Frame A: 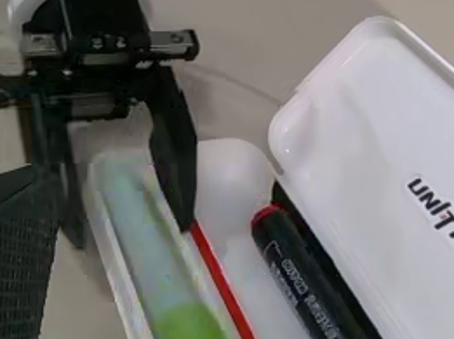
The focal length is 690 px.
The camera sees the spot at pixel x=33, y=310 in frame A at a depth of 88 mm.
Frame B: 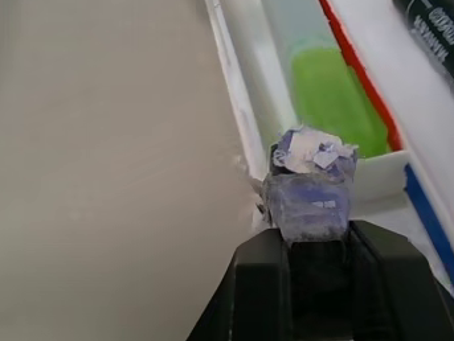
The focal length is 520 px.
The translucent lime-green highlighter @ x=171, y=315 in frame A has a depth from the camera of 270 mm.
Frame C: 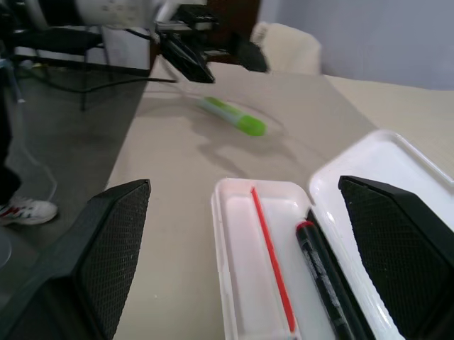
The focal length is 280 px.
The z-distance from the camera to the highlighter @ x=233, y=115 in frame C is 404 mm.
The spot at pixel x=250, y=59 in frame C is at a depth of 275 mm.
